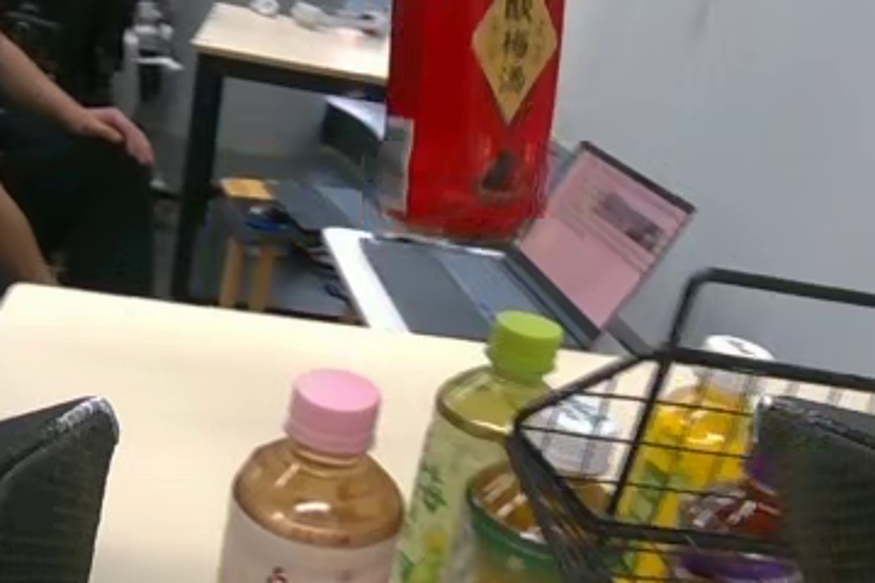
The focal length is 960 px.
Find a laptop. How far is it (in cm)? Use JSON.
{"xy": [611, 224], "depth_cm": 119.1}
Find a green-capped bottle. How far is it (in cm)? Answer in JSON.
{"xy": [480, 402], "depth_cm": 40.5}
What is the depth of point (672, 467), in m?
0.394
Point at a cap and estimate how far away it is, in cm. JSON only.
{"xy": [334, 406], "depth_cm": 31.1}
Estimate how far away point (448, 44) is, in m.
0.295
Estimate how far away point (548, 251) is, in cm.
129.0
